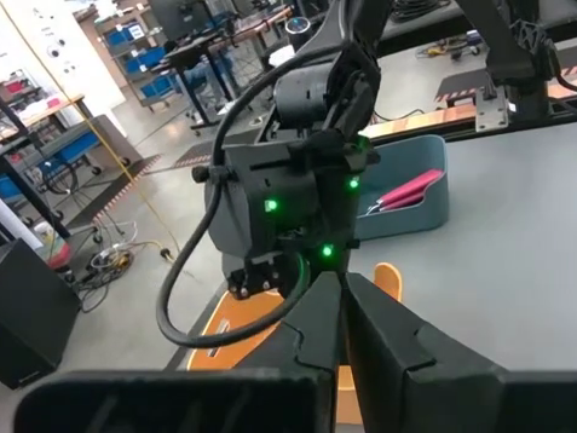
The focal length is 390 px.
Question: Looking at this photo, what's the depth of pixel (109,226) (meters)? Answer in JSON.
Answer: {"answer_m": 3.51}

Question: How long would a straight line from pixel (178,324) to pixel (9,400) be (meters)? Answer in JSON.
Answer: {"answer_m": 0.96}

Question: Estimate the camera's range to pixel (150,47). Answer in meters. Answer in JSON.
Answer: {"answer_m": 5.07}

